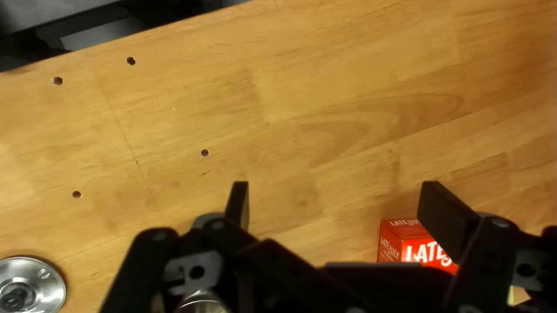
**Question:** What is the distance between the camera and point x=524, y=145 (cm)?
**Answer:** Around 48.7 cm

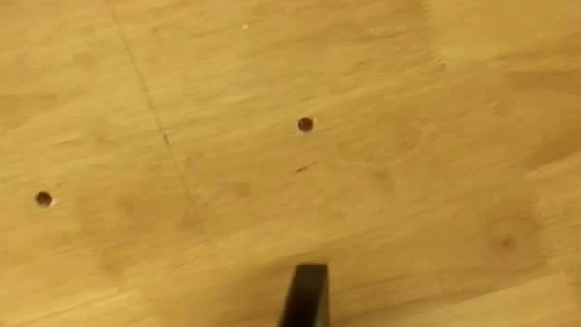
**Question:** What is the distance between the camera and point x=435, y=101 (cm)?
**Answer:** Around 39.9 cm

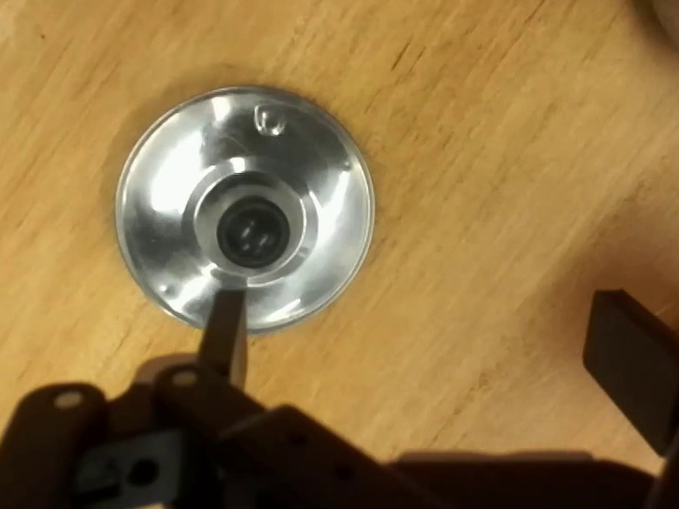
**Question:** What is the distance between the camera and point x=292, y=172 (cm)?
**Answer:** Around 22.6 cm

